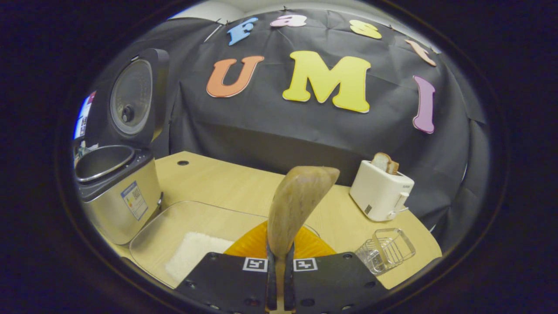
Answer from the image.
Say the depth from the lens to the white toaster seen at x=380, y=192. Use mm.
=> 311mm or so.
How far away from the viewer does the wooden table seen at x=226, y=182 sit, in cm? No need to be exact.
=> 46cm or so.
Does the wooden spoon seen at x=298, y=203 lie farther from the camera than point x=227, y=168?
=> no
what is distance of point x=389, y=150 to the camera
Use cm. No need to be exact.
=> 44cm from the camera.
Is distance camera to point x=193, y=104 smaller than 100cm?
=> yes
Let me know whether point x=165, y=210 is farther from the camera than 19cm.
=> yes
